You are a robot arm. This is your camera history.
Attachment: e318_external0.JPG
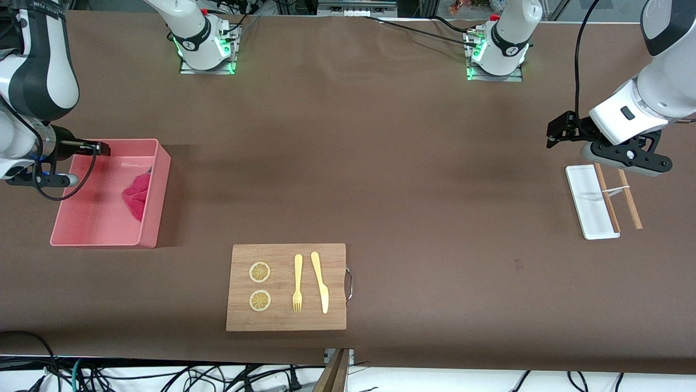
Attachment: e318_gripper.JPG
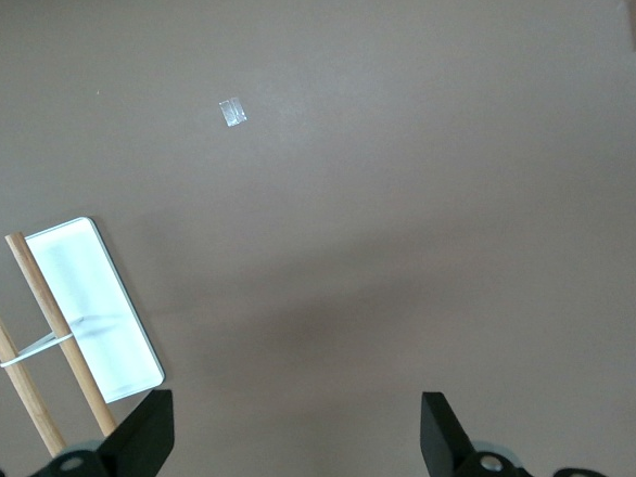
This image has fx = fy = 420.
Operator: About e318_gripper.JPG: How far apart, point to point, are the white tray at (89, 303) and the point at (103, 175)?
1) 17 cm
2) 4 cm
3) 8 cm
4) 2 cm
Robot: 1
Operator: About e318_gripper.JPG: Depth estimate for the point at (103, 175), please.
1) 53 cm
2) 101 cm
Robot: 1
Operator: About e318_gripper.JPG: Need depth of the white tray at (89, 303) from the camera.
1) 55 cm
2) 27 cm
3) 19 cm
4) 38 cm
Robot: 1
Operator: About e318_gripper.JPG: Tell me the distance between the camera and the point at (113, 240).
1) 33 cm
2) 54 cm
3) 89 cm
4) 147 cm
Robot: 2
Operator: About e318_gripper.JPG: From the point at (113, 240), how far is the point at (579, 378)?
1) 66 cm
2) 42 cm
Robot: 1
